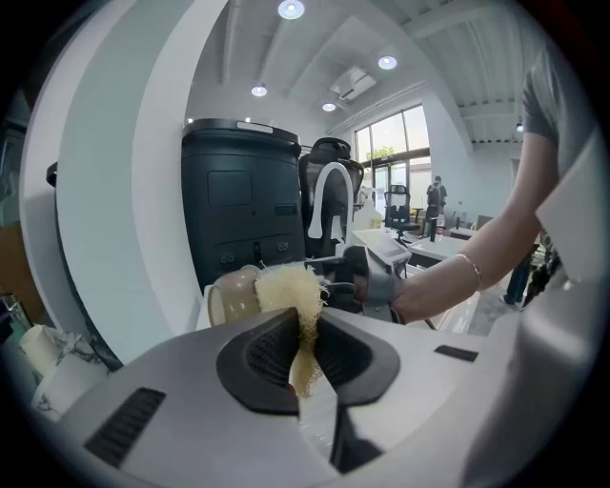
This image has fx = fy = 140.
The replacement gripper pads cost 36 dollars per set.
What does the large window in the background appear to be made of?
It appears to be made of glass panes set in a frame.
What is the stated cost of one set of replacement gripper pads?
36 dollars
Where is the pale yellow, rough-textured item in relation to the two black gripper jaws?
Between the two jaws
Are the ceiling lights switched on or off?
Switched on
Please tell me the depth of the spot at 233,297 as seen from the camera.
0.14 meters
